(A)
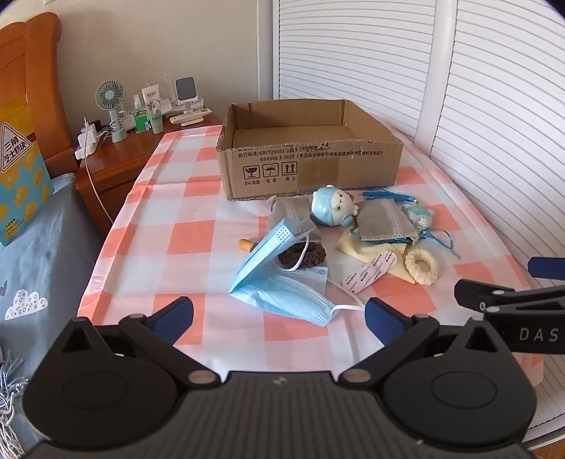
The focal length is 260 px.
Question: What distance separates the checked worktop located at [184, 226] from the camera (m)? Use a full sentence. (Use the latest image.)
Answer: From where the picture was taken, the checked worktop located at [184, 226] is about 0.324 m away.

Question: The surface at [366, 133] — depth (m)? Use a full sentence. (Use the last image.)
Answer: The distance from the camera to the surface at [366, 133] is 0.441 m.

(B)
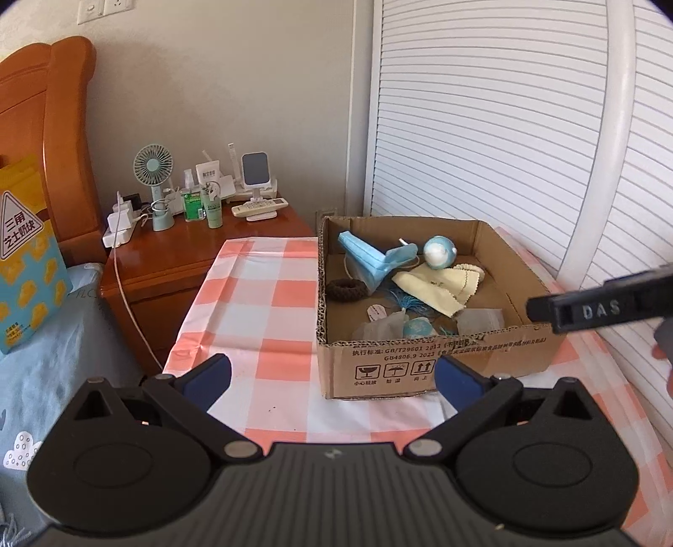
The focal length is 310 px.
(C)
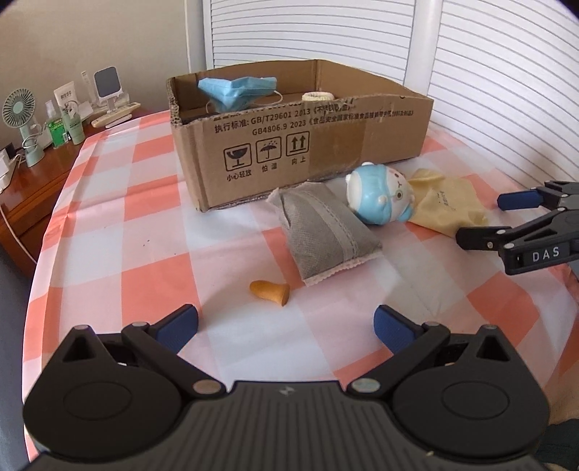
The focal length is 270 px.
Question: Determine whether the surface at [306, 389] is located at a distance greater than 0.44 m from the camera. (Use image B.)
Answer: nope

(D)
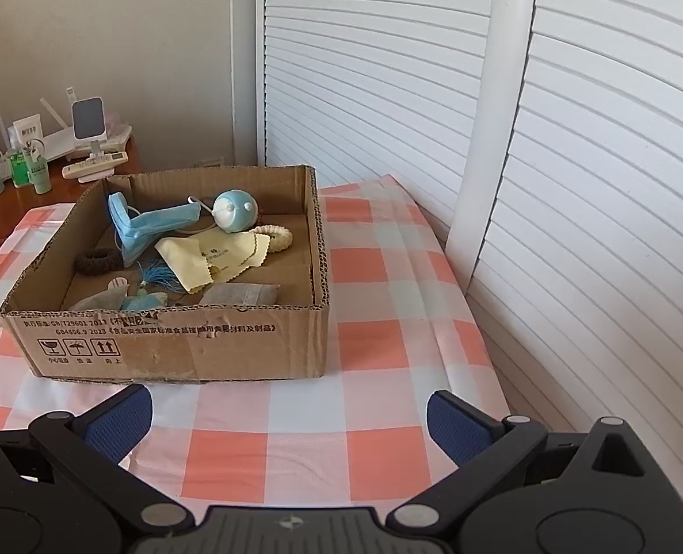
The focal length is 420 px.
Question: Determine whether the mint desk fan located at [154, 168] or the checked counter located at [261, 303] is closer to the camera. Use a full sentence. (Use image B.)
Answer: Looking at the mint desk fan located at [154, 168] and the checked counter located at [261, 303], what sits nearer the lens is the checked counter.

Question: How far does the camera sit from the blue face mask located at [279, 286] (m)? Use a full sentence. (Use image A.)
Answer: Looking through the camera, the blue face mask located at [279, 286] is about 0.233 m away.

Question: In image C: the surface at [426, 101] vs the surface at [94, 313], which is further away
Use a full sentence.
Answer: Between the surface at [426, 101] and the surface at [94, 313], the object deeper in the scene is the surface at [426, 101].

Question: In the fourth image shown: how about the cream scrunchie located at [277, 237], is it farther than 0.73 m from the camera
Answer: nope

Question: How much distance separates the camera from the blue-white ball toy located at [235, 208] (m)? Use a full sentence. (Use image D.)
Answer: The range from the camera to the blue-white ball toy located at [235, 208] is 0.432 m.

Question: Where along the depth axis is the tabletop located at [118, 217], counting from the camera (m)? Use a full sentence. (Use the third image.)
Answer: Seen from the camera, the tabletop located at [118, 217] lies at a depth of 0.209 m.

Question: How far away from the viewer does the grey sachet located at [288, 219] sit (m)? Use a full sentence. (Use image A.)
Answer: Relative to the camera, the grey sachet located at [288, 219] sits at a depth of 0.212 m.

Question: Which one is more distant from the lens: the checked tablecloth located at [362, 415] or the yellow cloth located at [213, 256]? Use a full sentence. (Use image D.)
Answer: Comparing the yellow cloth located at [213, 256] and the checked tablecloth located at [362, 415], the more distant object is the yellow cloth.

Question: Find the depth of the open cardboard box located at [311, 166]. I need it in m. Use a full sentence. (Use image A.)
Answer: The estimated depth of the open cardboard box located at [311, 166] from the camera is 0.331 m.

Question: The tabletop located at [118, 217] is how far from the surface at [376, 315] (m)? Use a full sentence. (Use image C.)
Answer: The Euclidean distance from the surface at [376, 315] to the tabletop located at [118, 217] measures 0.221 m.

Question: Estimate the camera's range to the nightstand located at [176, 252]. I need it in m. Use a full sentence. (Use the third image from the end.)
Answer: The camera is separated from the nightstand located at [176, 252] by 0.605 m.

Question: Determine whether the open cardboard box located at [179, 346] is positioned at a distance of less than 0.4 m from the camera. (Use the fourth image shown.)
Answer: yep

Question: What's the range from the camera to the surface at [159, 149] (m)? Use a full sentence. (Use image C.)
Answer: The distance from the camera to the surface at [159, 149] comes out to 0.293 m.

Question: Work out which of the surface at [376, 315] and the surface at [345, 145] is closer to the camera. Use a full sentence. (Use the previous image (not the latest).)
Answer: The nearer to the camera, of the surface at [376, 315] and the surface at [345, 145], is the surface at [376, 315].

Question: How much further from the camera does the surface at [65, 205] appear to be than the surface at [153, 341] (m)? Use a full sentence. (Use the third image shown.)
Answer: The range offset of the surface at [65, 205] beyond the surface at [153, 341] is 0.139 m.

